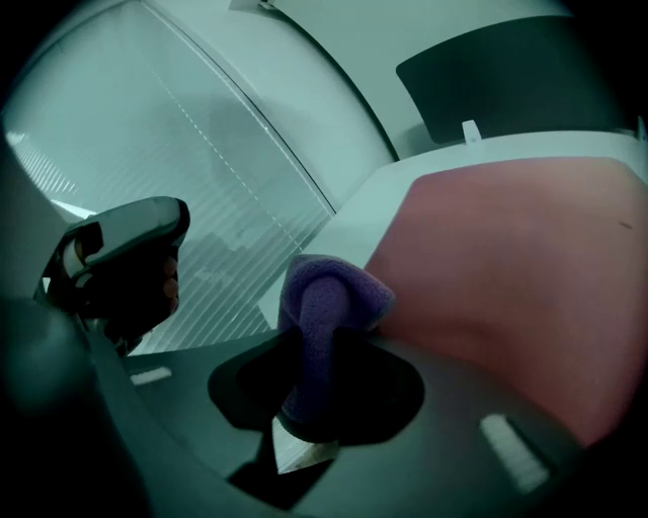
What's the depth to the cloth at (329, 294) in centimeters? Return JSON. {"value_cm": 9.9}
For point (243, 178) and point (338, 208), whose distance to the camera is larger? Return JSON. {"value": "point (338, 208)"}
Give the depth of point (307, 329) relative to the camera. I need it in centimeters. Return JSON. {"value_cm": 9.3}
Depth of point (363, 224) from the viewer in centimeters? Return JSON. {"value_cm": 31.0}
